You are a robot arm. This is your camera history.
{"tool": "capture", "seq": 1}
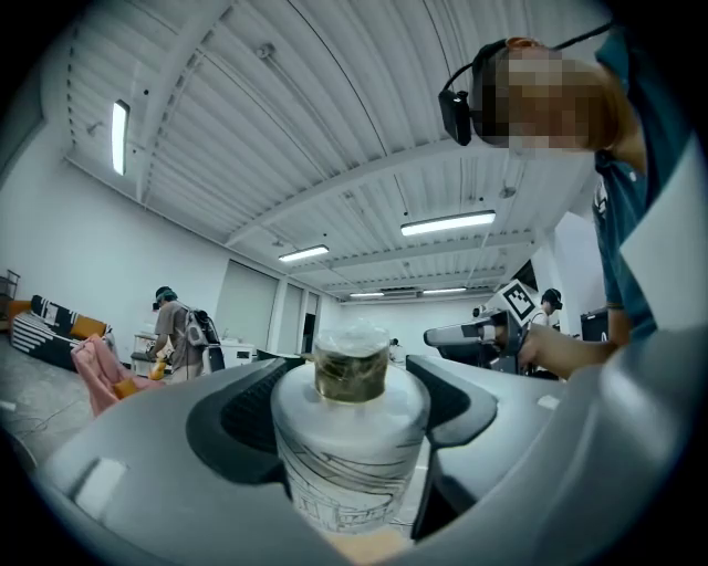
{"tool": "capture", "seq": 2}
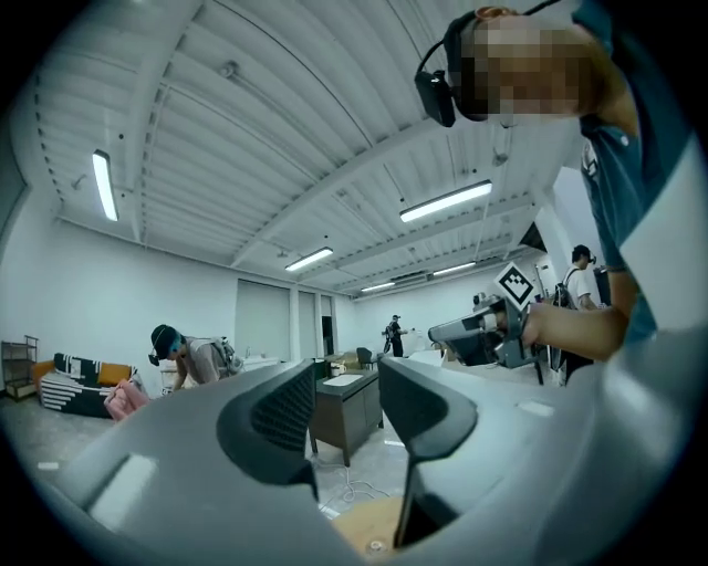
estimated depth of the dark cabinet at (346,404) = 1.25 m.
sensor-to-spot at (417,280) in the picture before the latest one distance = 4.54 m.
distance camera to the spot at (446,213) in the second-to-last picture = 2.10 m.
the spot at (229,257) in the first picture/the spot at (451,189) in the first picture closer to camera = The spot at (451,189) in the first picture.
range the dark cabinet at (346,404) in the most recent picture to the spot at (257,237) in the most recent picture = 2.61 m.
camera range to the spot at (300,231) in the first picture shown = 2.83 m.
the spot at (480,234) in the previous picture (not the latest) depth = 2.44 m.
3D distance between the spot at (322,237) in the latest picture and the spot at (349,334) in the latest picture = 3.50 m.
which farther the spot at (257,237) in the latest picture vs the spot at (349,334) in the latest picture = The spot at (349,334) in the latest picture.
